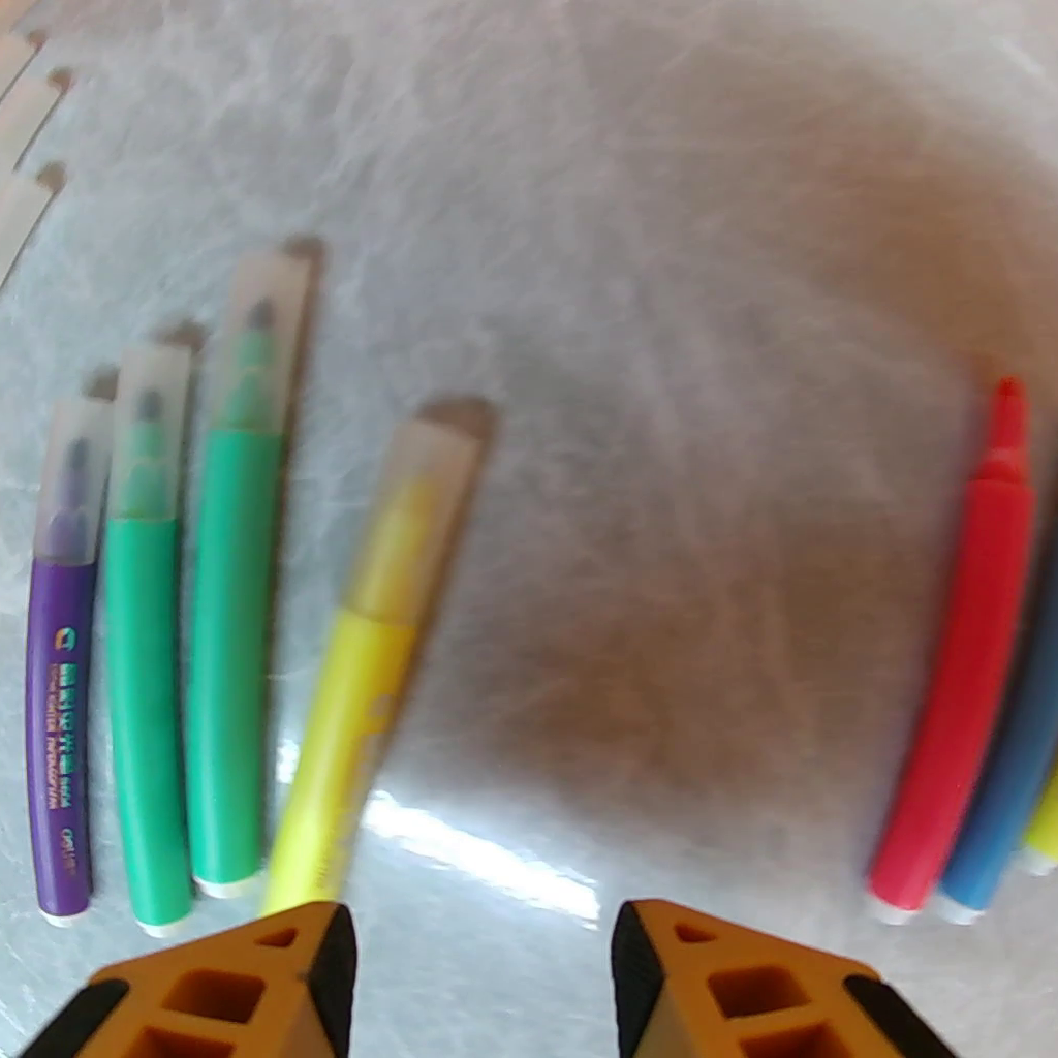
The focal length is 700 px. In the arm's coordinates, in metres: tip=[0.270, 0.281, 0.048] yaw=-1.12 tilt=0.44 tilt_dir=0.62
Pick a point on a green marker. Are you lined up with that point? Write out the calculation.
Green marker: pixel (135, 556)
Going straight down, the gripper lands at: (493, 800)
Error right in the picture ≈ -0.070 m
Error up in the picture ≈ 0.050 m
Picture right, in the arm's axes = (cos(yaw), sin(yaw)) = (cos(-1.12), sin(-1.12)) = (0.436, -0.900)
Picture up, in the arm's axes = (-sin(yaw), cos(yaw)) = (0.900, 0.436)
Move = error right × picture right + error up × picture up = -0.070 × (0.436, -0.900) + 0.050 × (0.900, 0.436) = (0.014, 0.085) m
Target = tip + move = (0.270, 0.281) + (0.014, 0.085) = (0.284, 0.366) m
Length of the move = √(0.014² + 0.085²) = 0.086 m
Lined up (within 0.02 m)? 0.086 ≥ 0.02, so no
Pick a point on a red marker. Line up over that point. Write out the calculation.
Red marker: pixel (976, 648)
Going straight down, the gripper lands at: (493, 800)
Error right in the picture ≈ 0.100 m
Error up in the picture ≈ 0.030 m
Picture right, in the arm's axes = (cos(yaw), sin(yaw)) = (cos(-1.12), sin(-1.12)) = (0.436, -0.900)
Picture up, in the arm's axes = (-sin(yaw), cos(yaw)) = (0.900, 0.436)
Move = error right × picture right + error up × picture up = 0.100 × (0.436, -0.900) + 0.030 × (0.900, 0.436) = (0.071, -0.077) m
Target = tip + move = (0.270, 0.281) + (0.071, -0.077) = (0.341, 0.204) m
Length of the move = √(0.071² + (-0.077)²) = 0.105 m
Lined up to begin with (within 0.02 m)? 0.105 ≥ 0.02, so no
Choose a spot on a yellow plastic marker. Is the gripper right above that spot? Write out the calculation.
Yellow plastic marker: pixel (430, 464)
Going straight down, the gripper lands at: (493, 800)
Error right in the picture ≈ -0.011 m
Error up in the picture ≈ 0.066 m
Picture right, in the arm's axes = (cos(yaw), sin(yaw)) = (cos(-1.12), sin(-1.12)) = (0.436, -0.900)
Picture up, in the arm's axes = (-sin(yaw), cos(yaw)) = (0.900, 0.436)
Move = error right × picture right + error up × picture up = -0.011 × (0.436, -0.900) + 0.066 × (0.900, 0.436) = (0.055, 0.039) m
Target = tip + move = (0.270, 0.281) + (0.055, 0.039) = (0.325, 0.320) m
Length of the move = √(0.055² + 0.039²) = 0.067 m
Lined up (within 0.02 m)? 0.067 ≥ 0.02, so no
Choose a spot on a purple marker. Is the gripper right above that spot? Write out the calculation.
Purple marker: pixel (75, 468)
Going straight down, the gripper lands at: (493, 800)
Error right in the picture ≈ -0.092 m
Error up in the picture ≈ 0.069 m
Picture right, in the arm's axes = (cos(yaw), sin(yaw)) = (cos(-1.12), sin(-1.12)) = (0.436, -0.900)
Picture up, in the arm's axes = (-sin(yaw), cos(yaw)) = (0.900, 0.436)
Move = error right × picture right + error up × picture up = -0.092 × (0.436, -0.900) + 0.069 × (0.900, 0.436) = (0.022, 0.113) m
Target = tip + move = (0.270, 0.281) + (0.022, 0.113) = (0.292, 0.394) m
Length of the move = √(0.022² + 0.113²) = 0.115 m
Lined up (within 0.02 m)? 0.115 ≥ 0.02, so no
